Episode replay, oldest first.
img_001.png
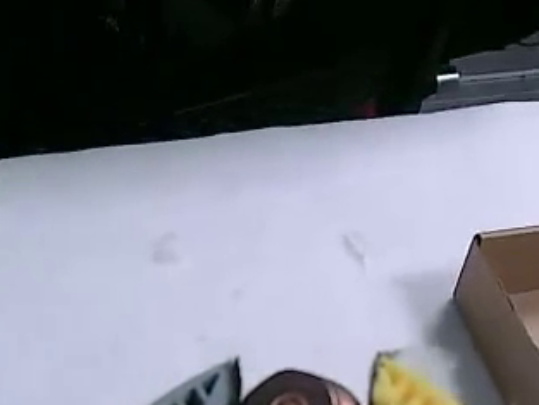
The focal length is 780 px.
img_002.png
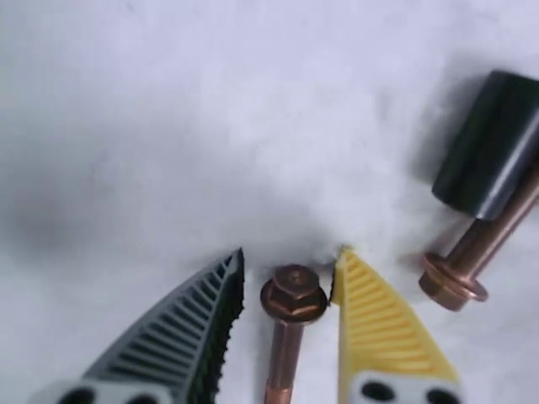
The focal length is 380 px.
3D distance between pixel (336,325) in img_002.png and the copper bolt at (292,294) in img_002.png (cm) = 3.2
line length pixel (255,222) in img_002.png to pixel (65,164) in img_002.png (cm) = 5.5
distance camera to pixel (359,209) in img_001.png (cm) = 48.0
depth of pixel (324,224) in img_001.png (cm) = 46.7
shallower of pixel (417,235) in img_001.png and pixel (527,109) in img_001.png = pixel (417,235) in img_001.png
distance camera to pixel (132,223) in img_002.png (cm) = 11.4
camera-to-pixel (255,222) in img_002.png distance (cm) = 11.3
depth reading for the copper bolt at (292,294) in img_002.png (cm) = 10.9
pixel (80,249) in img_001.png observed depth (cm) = 43.8
